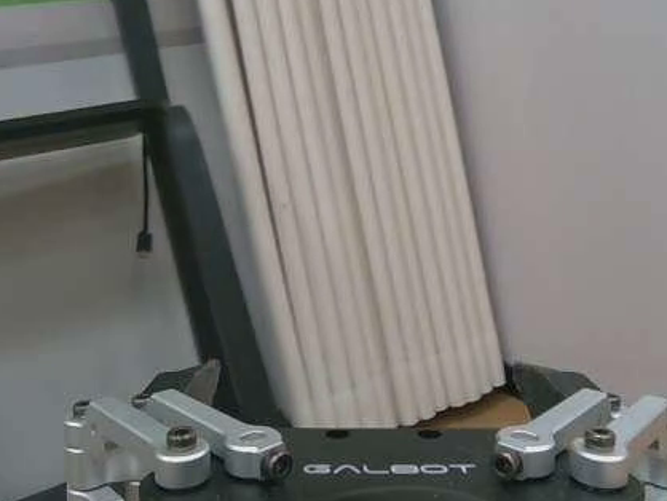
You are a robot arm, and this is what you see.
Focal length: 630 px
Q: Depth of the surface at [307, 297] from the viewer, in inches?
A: 36.8 inches
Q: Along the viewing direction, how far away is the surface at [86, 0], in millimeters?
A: 913 millimeters
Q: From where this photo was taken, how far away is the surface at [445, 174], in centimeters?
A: 100.9 centimeters
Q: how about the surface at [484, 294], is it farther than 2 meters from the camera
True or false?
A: False
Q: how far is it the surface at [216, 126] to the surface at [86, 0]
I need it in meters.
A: 0.262 meters
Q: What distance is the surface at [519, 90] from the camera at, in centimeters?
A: 90.0 centimeters
